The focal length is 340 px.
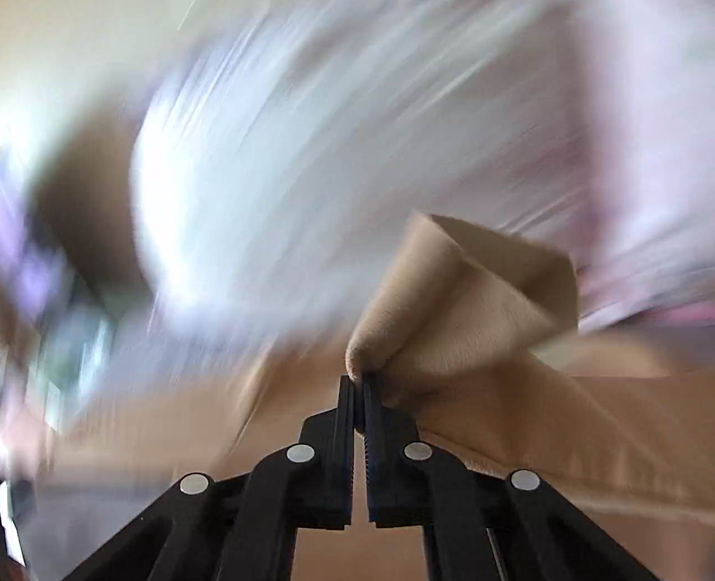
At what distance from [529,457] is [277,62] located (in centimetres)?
36.1

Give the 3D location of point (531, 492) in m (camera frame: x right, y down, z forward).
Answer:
(0.039, 0.044, 0.058)

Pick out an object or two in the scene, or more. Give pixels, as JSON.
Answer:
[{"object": "tan garment", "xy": [465, 299]}]

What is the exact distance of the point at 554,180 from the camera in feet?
0.724

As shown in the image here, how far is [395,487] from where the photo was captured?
0.068 meters

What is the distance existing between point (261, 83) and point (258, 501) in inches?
13.12

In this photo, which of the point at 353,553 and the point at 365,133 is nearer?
the point at 353,553

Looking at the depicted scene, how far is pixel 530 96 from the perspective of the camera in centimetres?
20.5

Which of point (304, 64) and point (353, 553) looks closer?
point (353, 553)

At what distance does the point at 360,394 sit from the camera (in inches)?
4.42

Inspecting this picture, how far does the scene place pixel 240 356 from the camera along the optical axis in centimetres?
26.9

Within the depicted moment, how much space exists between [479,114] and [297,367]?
0.807ft

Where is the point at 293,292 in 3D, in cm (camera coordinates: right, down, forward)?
(-5.4, 0.2, 28.5)

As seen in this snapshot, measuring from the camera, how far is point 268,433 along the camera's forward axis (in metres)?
0.226

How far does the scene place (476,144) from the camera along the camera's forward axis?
228 millimetres

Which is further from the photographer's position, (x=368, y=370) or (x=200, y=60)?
(x=200, y=60)

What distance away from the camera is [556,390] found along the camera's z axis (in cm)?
16.0

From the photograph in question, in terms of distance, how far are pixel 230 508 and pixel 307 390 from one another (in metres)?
0.190
